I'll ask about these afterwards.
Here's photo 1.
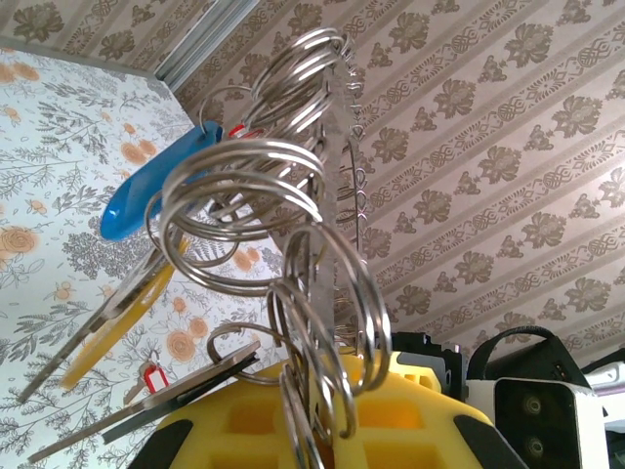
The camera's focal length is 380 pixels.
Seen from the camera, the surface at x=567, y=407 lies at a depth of 6.8 inches.
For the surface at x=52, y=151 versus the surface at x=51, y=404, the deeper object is the surface at x=52, y=151.
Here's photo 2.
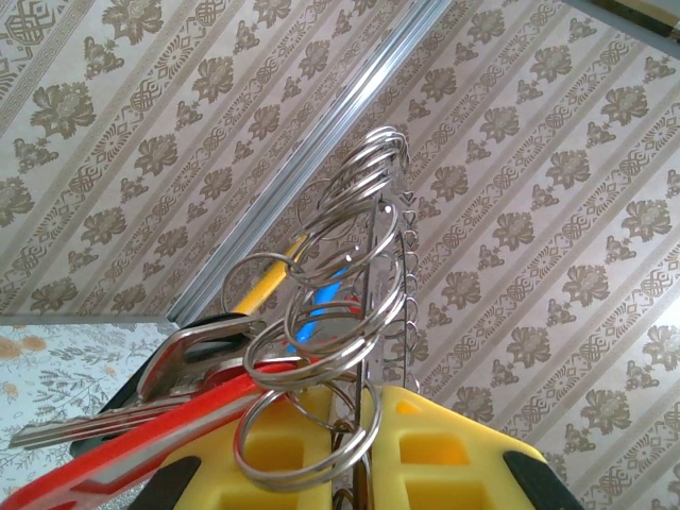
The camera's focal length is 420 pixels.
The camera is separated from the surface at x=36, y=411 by 18.8 inches.
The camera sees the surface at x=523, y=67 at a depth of 29.1 inches.
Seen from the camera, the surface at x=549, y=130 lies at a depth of 28.0 inches.
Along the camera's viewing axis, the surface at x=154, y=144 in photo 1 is 24.9 inches out.
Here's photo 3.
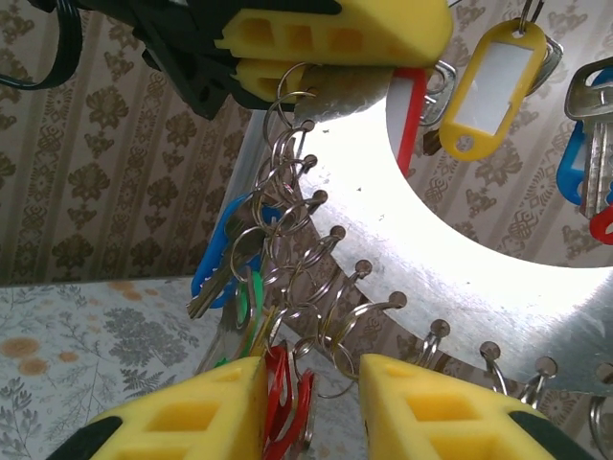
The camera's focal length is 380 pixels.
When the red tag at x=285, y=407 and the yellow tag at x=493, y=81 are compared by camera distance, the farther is the yellow tag.
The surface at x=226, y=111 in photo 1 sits 31.8 inches from the camera.
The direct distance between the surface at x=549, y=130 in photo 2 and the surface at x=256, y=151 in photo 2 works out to 20.3 inches.
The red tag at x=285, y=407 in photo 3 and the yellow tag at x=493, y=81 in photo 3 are 4.7 inches apart.
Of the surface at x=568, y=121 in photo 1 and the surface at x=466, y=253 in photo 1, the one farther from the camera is the surface at x=466, y=253 in photo 1.
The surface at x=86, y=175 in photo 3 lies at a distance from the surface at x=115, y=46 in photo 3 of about 8.7 inches.
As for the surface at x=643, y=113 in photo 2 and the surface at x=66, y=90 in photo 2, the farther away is the surface at x=643, y=113 in photo 2.
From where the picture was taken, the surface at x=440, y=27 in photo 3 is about 4.1 inches away.
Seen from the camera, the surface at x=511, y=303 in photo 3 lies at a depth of 3.4 inches.
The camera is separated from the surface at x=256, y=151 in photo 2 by 29.4 inches.
